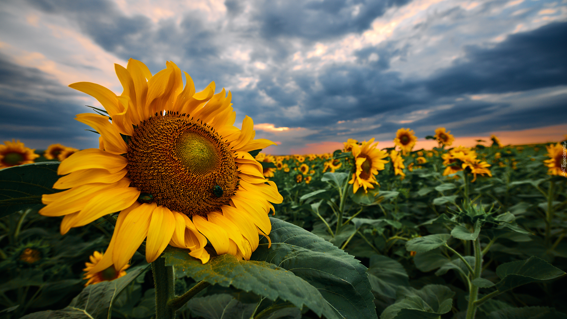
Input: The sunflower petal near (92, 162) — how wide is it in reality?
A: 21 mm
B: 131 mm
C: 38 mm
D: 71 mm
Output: A
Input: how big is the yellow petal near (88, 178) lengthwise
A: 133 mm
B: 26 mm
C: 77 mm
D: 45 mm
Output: C
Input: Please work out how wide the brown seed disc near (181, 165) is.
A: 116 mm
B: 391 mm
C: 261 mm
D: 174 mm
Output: A
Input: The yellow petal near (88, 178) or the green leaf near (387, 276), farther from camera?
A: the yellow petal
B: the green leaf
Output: B
